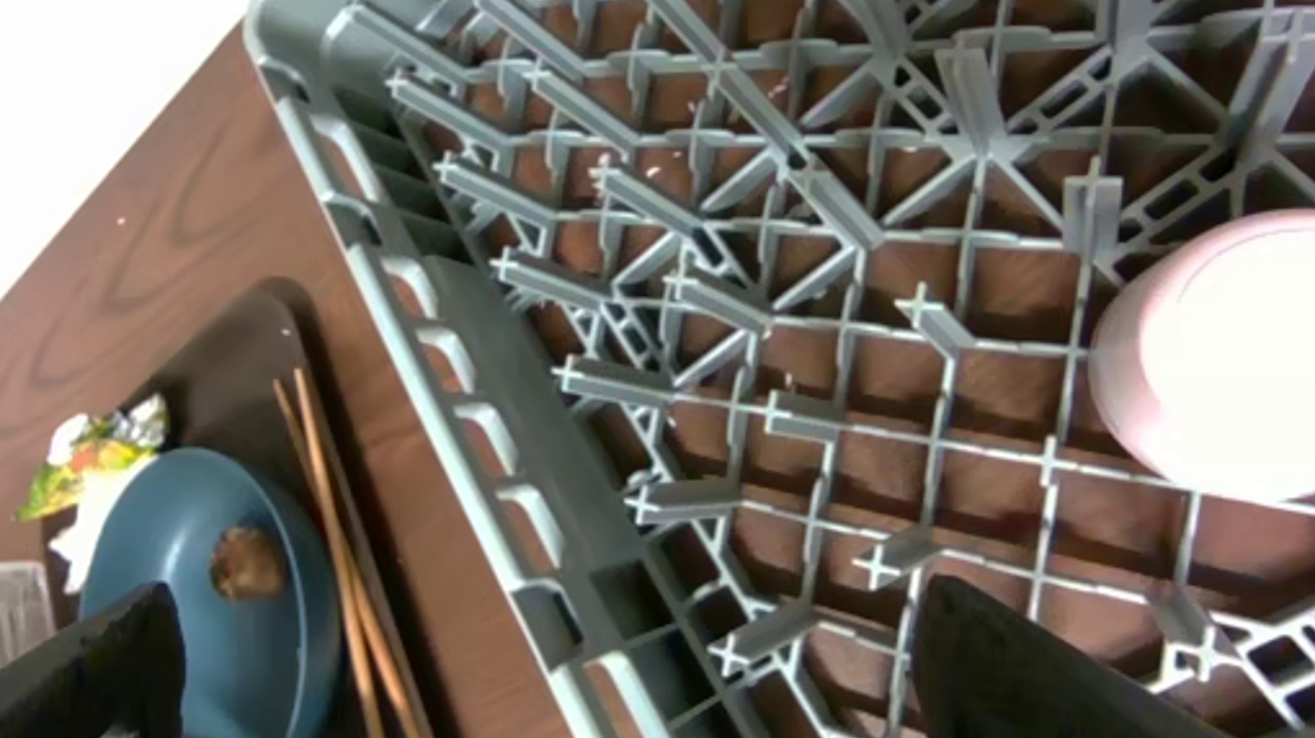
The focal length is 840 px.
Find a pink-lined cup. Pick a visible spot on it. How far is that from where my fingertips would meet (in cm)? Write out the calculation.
Where the fingertips would meet: pixel (552, 652), depth: about 9.5 cm
Pink-lined cup: pixel (1249, 349), depth: about 18.3 cm
Ahead = object depth - fingertip depth = 18.3 - 9.5 = 8.8 cm
Right of the fingertips: about 15.4 cm
Down from the fingertips: about -3.4 cm
Distance = sqrt(ahead^2 + right^2 + down^2) = sqrt(8.8^2 + 15.4^2 + (-3.4)^2) = 18.1 cm
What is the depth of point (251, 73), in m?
0.576
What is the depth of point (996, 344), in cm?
29.2
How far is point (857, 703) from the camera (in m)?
0.314
